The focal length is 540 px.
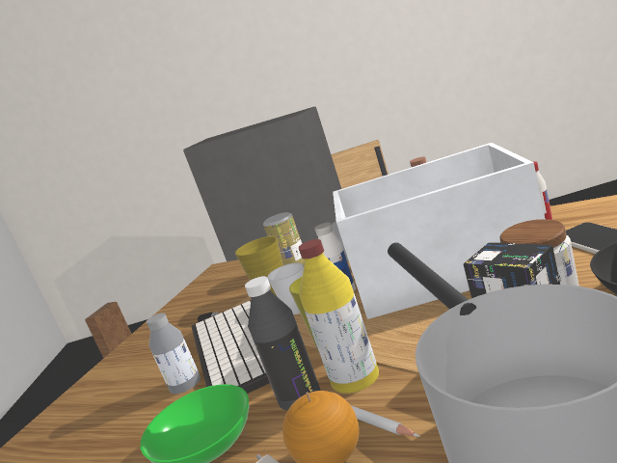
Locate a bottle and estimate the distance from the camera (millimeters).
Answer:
(279,344), 674 millimeters

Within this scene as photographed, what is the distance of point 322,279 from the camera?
0.663 meters

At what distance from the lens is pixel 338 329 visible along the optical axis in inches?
26.42

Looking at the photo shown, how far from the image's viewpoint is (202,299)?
3.938 feet

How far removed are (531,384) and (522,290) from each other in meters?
0.109

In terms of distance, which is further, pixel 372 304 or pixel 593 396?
pixel 372 304

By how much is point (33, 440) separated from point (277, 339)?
0.471m

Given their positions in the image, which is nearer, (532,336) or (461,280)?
(532,336)

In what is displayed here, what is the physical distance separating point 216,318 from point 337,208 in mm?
330

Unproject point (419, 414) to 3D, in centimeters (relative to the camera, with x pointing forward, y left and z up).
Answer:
(61.8, -12.7, -20.9)

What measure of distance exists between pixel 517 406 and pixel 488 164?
521 millimetres

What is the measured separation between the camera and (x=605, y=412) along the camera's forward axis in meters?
0.402

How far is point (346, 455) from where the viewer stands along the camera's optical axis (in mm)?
560

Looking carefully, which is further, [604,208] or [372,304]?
[604,208]

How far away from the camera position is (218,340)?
927 millimetres

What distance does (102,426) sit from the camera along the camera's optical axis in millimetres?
819

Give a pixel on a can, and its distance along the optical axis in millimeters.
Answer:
[285, 236], 1148 millimeters

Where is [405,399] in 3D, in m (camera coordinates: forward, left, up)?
(0.651, -0.117, -0.203)

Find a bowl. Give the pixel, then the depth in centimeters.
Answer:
(197, 425), 72.7 centimeters

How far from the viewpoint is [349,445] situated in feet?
1.829
